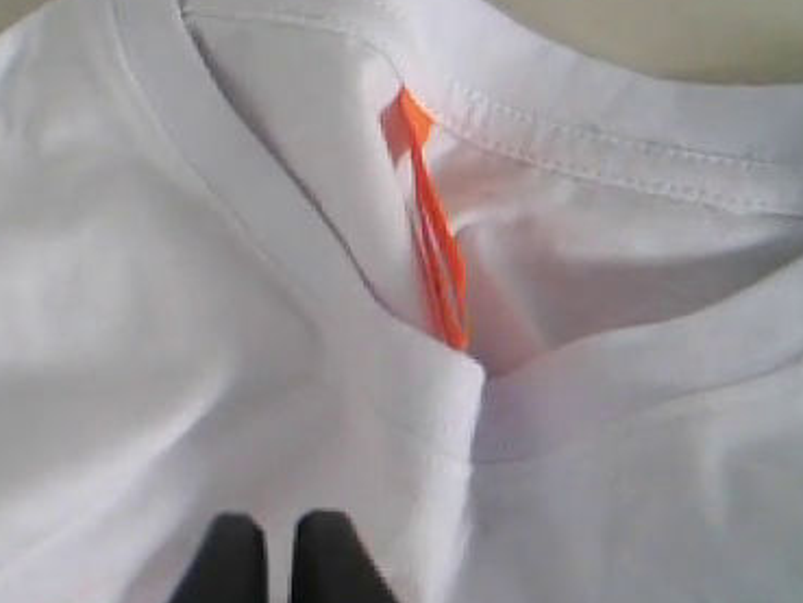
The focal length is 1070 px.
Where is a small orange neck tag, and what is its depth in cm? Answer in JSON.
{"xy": [445, 264], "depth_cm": 21.3}
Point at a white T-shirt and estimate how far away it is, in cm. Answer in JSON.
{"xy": [105, 308], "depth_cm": 23.5}
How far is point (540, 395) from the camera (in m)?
0.21
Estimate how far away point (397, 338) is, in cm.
21.7
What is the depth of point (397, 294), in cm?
21.7
